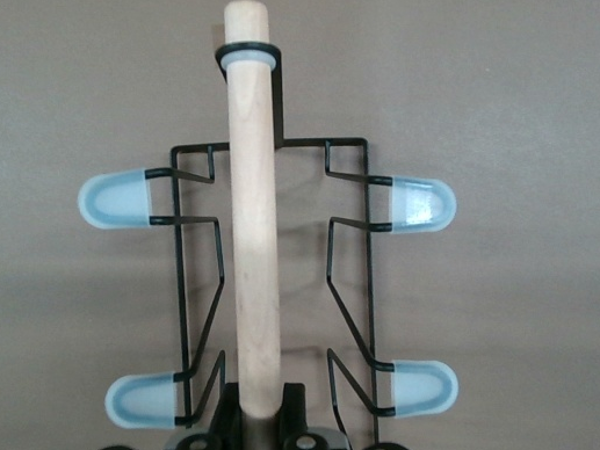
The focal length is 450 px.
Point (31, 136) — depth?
0.305 m
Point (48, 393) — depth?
0.307 m
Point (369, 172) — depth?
0.309 m
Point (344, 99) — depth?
0.308 m
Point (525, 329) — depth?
0.313 m
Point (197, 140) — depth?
0.307 m
